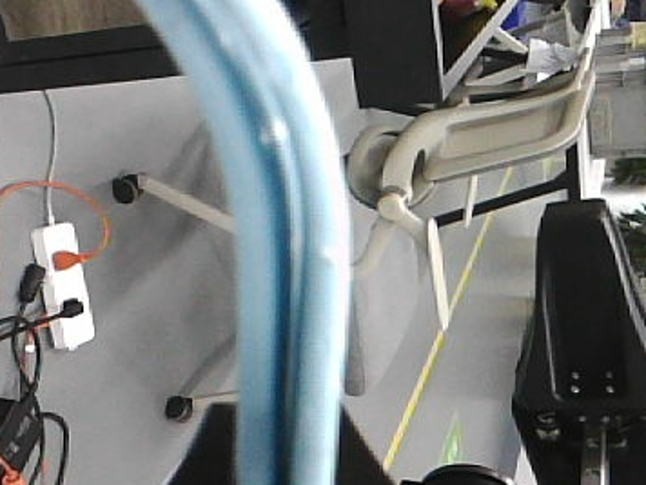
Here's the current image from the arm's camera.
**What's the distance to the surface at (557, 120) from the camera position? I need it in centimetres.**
The depth is 157.0 centimetres.

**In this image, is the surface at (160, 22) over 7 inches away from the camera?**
No.

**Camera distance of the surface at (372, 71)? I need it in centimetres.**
Looks like 107.6 centimetres.

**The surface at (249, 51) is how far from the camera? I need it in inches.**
It's 3.1 inches away.

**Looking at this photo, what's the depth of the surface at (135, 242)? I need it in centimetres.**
Roughly 184.5 centimetres from the viewpoint.

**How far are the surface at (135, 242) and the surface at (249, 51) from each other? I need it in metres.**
approx 1.808 metres

